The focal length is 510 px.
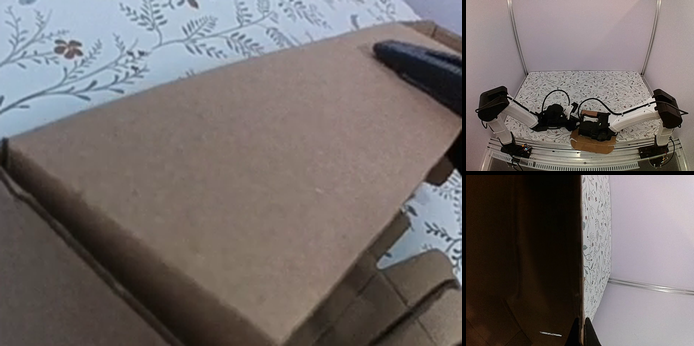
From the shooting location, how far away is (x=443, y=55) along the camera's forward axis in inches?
5.47

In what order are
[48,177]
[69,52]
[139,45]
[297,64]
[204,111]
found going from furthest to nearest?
[139,45] → [69,52] → [297,64] → [204,111] → [48,177]

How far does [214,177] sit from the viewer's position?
7.4 centimetres

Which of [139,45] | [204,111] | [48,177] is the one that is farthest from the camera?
[139,45]

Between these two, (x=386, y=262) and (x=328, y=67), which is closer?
(x=328, y=67)

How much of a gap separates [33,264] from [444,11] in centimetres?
61.1

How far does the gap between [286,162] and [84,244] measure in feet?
0.116

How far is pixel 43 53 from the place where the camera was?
0.205 meters

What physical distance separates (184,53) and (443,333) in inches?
7.55

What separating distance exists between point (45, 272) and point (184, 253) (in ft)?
0.079

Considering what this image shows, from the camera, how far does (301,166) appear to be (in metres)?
0.083

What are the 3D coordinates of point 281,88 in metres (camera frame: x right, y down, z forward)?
(0.011, -0.018, 0.107)

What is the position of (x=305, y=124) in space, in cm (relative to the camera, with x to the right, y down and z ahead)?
(1.4, -0.9, 9.6)

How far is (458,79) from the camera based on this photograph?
0.400ft

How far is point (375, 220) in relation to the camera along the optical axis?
76 millimetres

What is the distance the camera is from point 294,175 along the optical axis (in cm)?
8.0

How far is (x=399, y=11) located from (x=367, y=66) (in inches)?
16.62

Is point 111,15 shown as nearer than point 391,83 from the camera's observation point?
No

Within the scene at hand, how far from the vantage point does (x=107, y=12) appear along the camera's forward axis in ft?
0.803

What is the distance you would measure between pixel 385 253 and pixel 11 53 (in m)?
0.197

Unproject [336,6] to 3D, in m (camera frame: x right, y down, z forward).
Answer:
(0.091, -0.140, 0.409)

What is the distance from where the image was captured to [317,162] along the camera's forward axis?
85 millimetres

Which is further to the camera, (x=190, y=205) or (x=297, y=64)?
(x=297, y=64)
